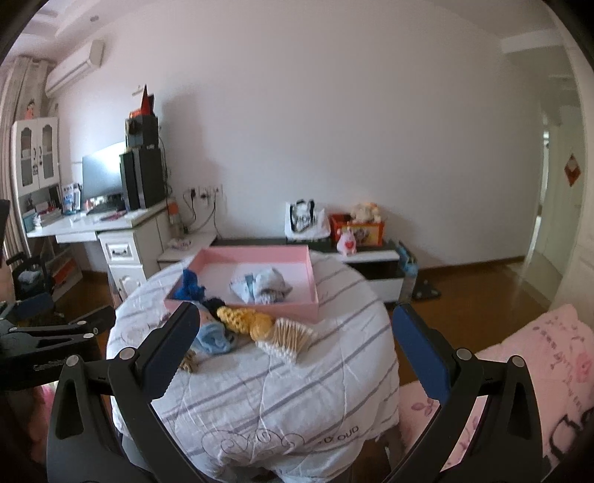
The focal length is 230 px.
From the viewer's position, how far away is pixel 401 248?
155.4 centimetres

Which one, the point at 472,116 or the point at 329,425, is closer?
the point at 329,425

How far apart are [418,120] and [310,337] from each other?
1736 millimetres

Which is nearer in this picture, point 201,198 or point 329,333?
point 329,333

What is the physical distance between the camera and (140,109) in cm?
102.4

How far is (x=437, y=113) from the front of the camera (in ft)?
4.443

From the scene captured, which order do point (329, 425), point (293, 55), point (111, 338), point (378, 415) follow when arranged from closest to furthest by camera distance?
point (329, 425), point (378, 415), point (111, 338), point (293, 55)

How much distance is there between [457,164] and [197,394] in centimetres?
214.2

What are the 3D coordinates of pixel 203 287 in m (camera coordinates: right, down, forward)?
(-0.190, 0.099, 0.441)

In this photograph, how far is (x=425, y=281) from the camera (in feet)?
5.764

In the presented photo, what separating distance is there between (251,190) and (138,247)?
830mm

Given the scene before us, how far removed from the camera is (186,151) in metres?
1.392

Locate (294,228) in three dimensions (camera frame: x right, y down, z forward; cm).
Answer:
(-0.2, -7.1, 150.1)

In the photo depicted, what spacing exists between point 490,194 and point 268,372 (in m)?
2.433

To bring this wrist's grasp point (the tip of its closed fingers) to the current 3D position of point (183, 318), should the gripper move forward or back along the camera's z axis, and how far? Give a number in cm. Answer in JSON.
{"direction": "back", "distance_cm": 4.1}

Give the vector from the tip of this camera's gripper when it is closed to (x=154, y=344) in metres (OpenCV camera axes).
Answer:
(-0.054, 0.003, -0.062)

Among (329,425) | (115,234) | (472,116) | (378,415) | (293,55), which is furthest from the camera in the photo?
(472,116)

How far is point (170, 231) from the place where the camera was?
1.451 m

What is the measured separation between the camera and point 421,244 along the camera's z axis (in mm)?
1756

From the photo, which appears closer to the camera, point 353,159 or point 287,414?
point 287,414

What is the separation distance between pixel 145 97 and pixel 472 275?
10.459ft

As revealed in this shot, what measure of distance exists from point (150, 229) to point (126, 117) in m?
0.990

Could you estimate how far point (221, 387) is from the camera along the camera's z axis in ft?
0.855

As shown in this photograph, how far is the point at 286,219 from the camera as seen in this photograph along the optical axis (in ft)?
5.058

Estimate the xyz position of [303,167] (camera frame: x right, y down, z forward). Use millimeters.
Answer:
(53, -485, 1493)

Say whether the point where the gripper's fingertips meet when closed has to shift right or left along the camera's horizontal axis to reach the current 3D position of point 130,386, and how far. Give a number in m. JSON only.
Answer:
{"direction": "left", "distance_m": 0.052}

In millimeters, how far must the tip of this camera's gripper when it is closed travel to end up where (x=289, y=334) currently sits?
240
